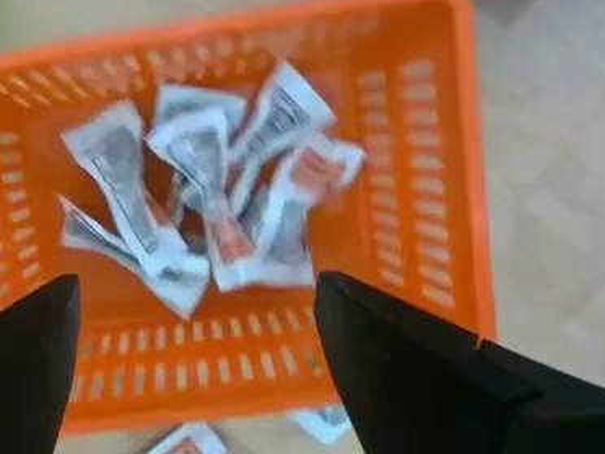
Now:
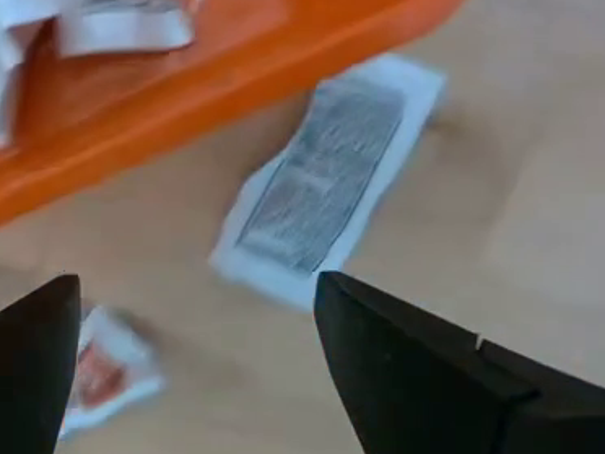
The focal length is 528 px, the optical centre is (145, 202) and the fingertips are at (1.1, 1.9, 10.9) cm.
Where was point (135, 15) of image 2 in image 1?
[289, 268]
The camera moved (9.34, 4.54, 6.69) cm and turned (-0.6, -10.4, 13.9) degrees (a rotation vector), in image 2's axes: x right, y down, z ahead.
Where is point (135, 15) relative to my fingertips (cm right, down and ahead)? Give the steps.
In image 1: (289, 268)
Lens distortion: small
With the camera's turn undone = (289, 268) rotated by (0.6, 10.4, -13.9) degrees = (410, 216)
Disparity in x = 410 - 135 = 275 px
Pixels from centre = 410 - 145 = 265 px
Depth = (focal length * move right - pixels from centre * move ahead) / disparity = (528 * 9.34 - 265 * 6.69) / 275 = (4931.52 - 1772.85) / 275 = 3158.67 / 275 = 11.5 cm
Right of the camera = (x - centre x) * depth / focal length = (135 - 145) * 11.5 / 528 = -0.2 cm
Down from the camera = (y - centre y) * depth / focal length = (15 - 202) * 11.5 / 528 = -4.1 cm
Offset = (right, down, depth) - fingertips = (-0.2, -4.1, 11.5) - (1.1, 1.9, 10.9) = (-1.3, -6.0, 0.6) cm
Between the fingers? no
